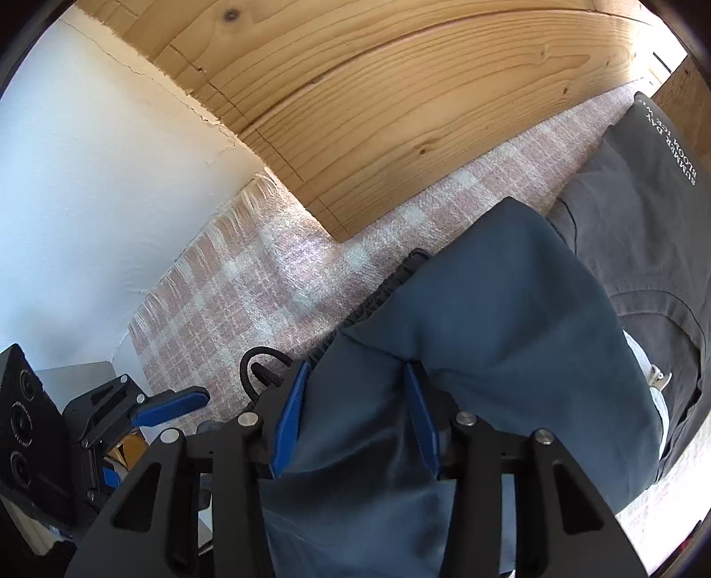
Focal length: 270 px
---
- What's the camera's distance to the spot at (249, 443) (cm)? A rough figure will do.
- 7 cm
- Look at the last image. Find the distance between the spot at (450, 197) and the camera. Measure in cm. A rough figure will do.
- 23 cm
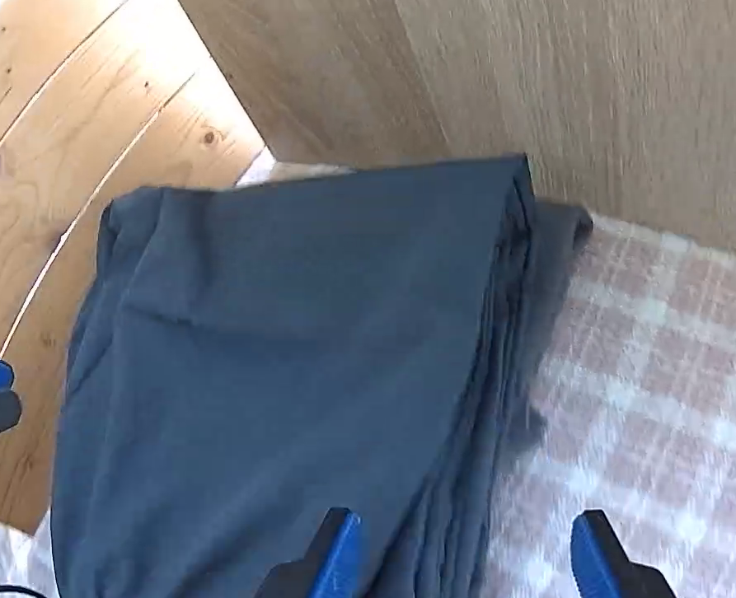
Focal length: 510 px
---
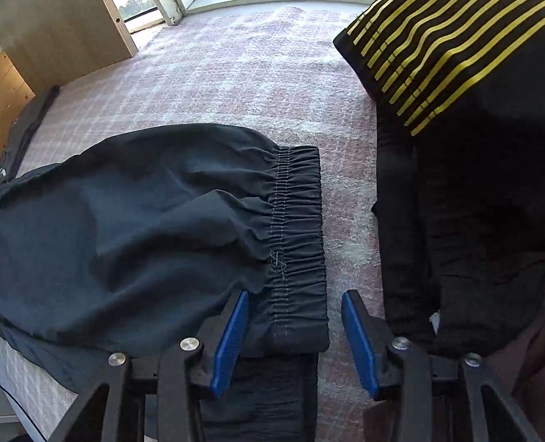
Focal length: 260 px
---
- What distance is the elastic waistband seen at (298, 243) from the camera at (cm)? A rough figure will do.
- 13 cm
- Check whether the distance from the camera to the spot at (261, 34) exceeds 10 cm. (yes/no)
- yes
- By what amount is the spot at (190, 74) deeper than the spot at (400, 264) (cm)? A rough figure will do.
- 10 cm
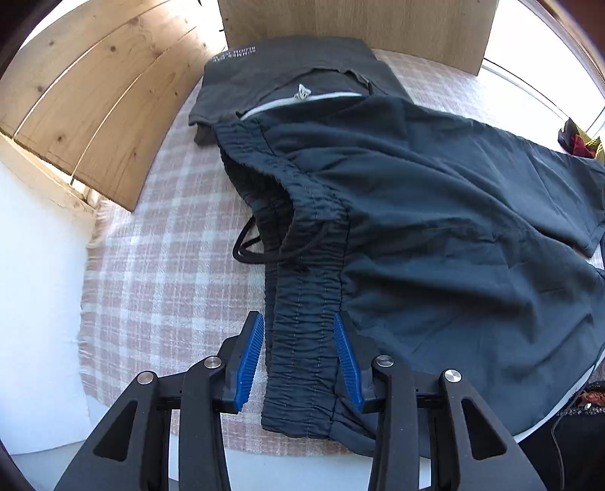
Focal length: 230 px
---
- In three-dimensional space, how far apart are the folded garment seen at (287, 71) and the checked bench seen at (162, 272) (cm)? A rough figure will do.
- 29 cm
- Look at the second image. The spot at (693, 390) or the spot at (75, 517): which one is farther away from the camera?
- the spot at (75, 517)
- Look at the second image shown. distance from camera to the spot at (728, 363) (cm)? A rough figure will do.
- 24 cm
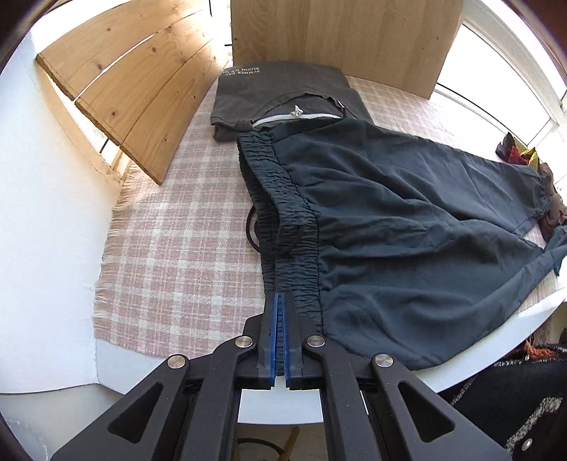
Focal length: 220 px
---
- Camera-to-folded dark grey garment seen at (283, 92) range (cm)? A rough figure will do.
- 32 cm
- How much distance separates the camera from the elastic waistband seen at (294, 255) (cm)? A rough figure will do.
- 23 cm
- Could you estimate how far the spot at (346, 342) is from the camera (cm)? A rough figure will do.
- 20 cm
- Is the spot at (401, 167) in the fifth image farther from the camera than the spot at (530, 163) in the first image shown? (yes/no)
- yes
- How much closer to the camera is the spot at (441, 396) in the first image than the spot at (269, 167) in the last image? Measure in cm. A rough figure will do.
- 16 cm
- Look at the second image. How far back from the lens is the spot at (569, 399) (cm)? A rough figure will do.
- 28 cm
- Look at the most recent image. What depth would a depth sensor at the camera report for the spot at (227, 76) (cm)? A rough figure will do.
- 34 cm
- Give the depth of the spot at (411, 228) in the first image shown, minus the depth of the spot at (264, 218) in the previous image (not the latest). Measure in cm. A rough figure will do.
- 5 cm
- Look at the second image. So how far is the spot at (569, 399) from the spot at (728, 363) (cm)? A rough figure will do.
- 10 cm
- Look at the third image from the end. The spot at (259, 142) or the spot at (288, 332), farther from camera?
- the spot at (259, 142)
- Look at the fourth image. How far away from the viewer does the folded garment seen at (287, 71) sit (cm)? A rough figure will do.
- 24 cm
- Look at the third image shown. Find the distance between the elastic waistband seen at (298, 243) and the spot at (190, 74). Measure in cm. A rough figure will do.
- 20 cm
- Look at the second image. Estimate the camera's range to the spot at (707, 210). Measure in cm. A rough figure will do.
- 27 cm
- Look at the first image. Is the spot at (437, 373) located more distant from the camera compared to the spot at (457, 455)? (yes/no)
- yes
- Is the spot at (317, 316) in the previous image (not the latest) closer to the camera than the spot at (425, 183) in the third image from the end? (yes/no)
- no
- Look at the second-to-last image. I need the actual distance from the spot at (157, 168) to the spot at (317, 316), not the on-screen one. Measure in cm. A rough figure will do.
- 26 cm
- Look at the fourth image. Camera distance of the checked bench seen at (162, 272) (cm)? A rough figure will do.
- 20 cm
